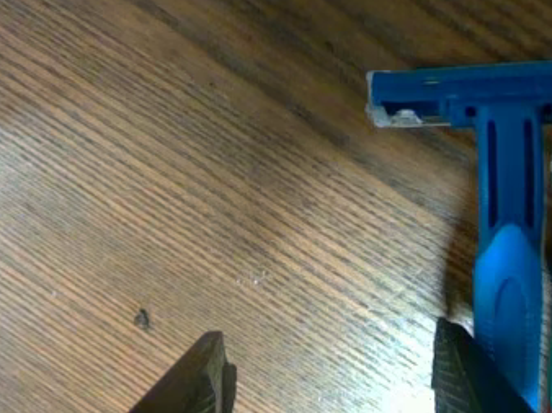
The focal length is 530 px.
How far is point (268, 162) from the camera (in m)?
0.105
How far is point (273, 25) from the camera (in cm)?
9.6
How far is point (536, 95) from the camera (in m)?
0.081
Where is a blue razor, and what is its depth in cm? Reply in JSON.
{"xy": [498, 100], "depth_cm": 8.3}
